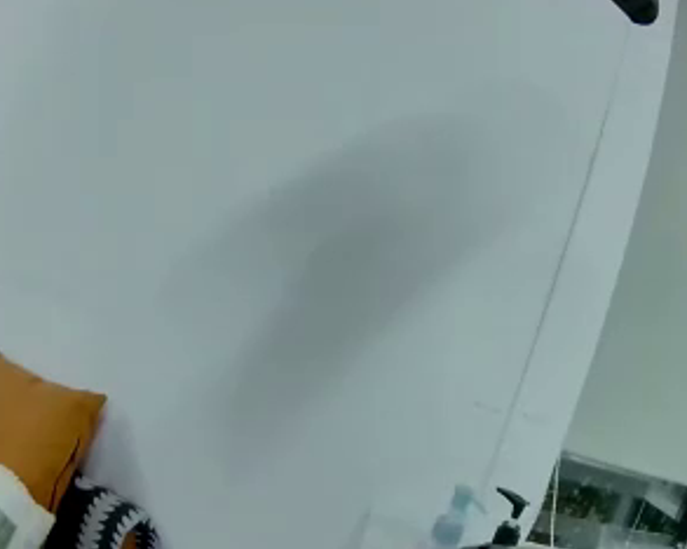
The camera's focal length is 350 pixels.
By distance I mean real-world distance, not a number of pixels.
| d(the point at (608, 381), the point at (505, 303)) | 330 mm. |
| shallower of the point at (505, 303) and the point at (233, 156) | The point at (505, 303). |
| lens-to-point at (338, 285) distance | 518 mm. |
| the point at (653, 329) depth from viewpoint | 523 mm. |
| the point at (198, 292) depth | 575 mm. |
